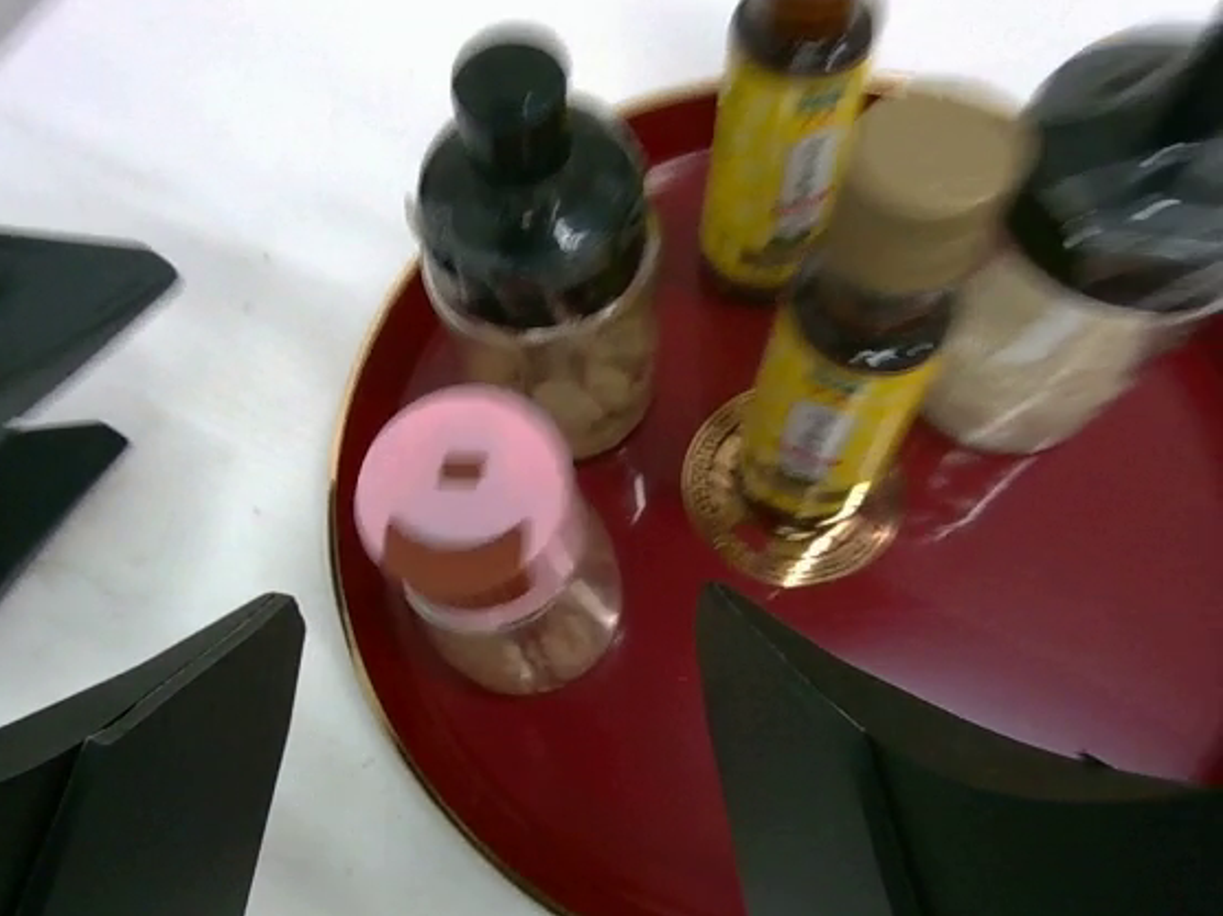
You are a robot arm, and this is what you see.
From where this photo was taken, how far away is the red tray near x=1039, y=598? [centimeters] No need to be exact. Approx. 26 centimeters.
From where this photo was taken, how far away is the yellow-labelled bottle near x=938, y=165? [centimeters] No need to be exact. Approx. 14 centimeters.
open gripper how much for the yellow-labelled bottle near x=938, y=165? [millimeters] Approx. 32 millimeters.
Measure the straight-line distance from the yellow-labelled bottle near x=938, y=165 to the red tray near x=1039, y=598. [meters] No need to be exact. Approx. 0.17 meters.
